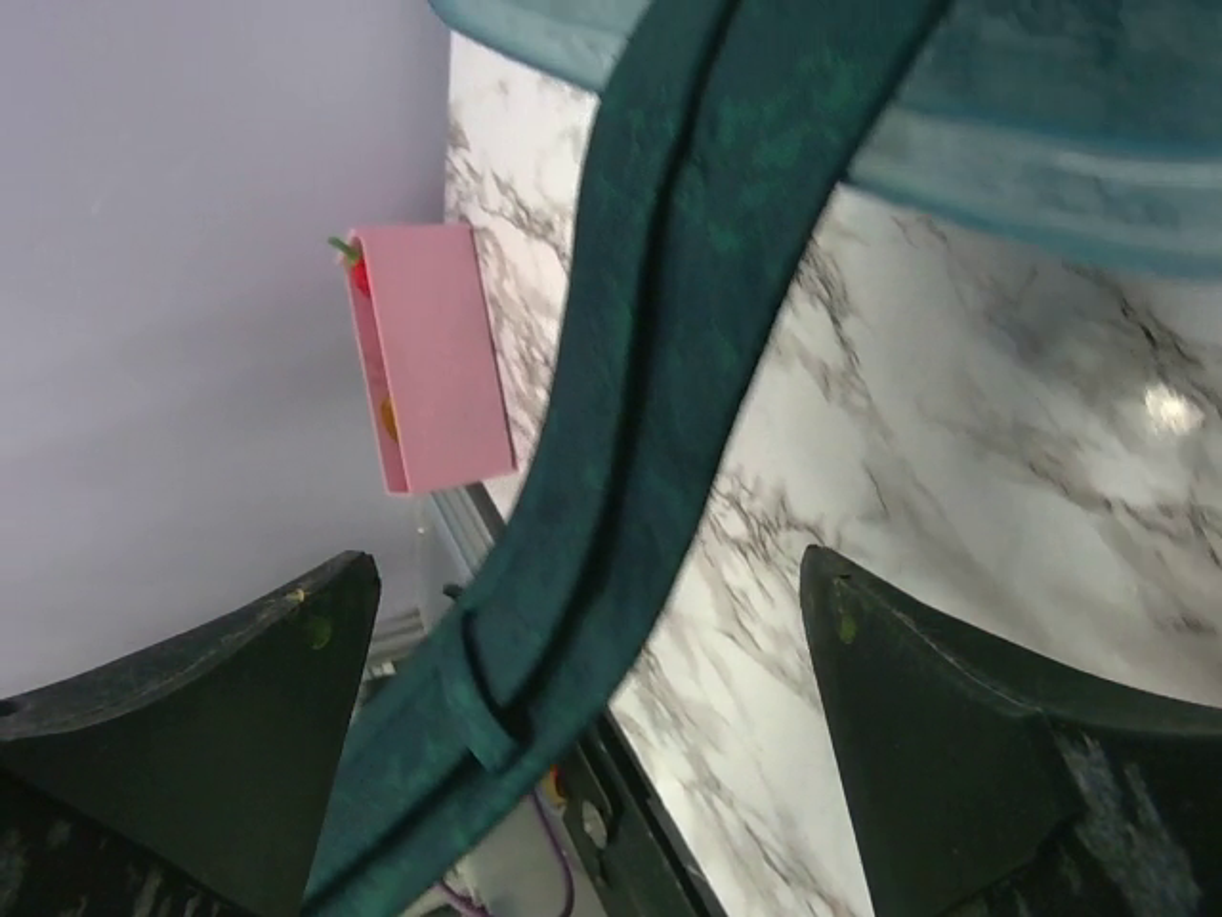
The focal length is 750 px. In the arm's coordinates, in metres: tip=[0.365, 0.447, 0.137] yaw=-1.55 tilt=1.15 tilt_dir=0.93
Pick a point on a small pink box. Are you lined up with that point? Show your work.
Small pink box: at (422, 316)
Going straight down, the gripper lands at: (965, 473)
Gap right in the image ~ -0.352 m
Gap up in the image ~ 0.021 m
Image right, in the arm's axes = (cos(yaw), sin(yaw)) = (cos(-1.55), sin(-1.55)) = (0.021, -1.000)
Image up, in the arm's axes = (-sin(yaw), cos(yaw)) = (1.000, 0.021)
Move = gap right * image right + gap up * image up = -0.352 * (0.021, -1.000) + 0.021 * (1.000, 0.021) = (0.014, 0.352) m
New position = tip + move = (0.365, 0.447) + (0.014, 0.352) = (0.379, 0.799) m
Length of the move = sqrt(0.014**2 + 0.352**2) = 0.352 m
Lined up (within 0.02 m)? 0.352 >= 0.02, so no
